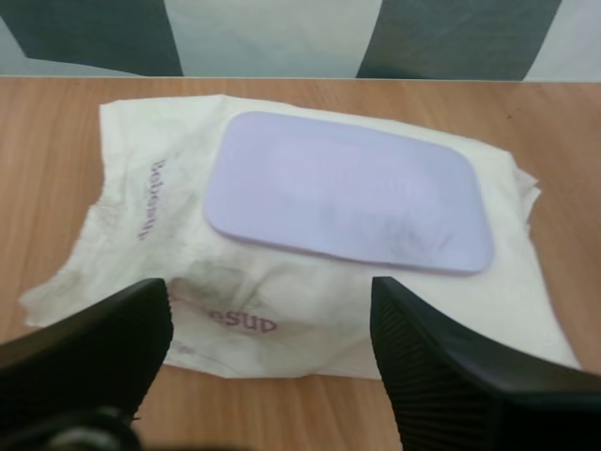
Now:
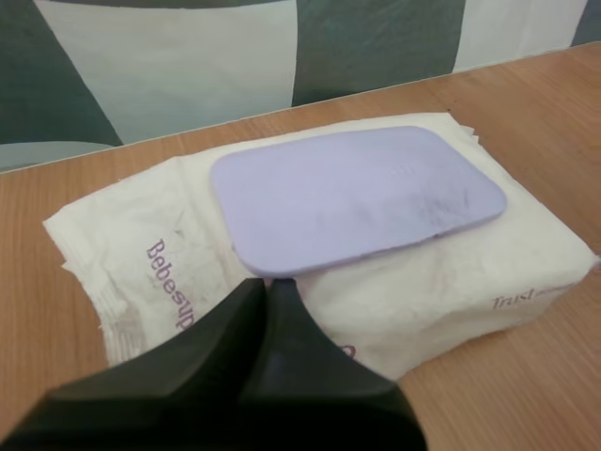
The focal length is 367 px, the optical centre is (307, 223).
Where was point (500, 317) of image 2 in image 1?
hidden
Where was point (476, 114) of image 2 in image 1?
[536, 127]
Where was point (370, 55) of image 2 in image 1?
[446, 44]
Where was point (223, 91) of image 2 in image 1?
[295, 46]
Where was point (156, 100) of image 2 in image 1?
[231, 40]
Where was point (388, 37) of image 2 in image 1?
[469, 29]
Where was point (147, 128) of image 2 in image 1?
[216, 66]
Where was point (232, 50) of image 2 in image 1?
[314, 7]
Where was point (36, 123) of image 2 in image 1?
[118, 38]
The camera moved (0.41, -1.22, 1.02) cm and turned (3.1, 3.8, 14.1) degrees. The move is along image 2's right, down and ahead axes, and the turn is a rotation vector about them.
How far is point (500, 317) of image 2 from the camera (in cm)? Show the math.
Match in image 1: hidden, so can't triangulate
Depth ~ 15.8 cm
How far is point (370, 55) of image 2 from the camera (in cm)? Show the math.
Match in image 1: (446, 44)
Lens distortion: small
Corrected for the turn = (446, 44) rotated by (-3.1, -3.8, -14.1) degrees = (373, 47)
Shift in y = 47 - 55 = -8 px, too small to triangulate
Depth ~ 28.5 cm
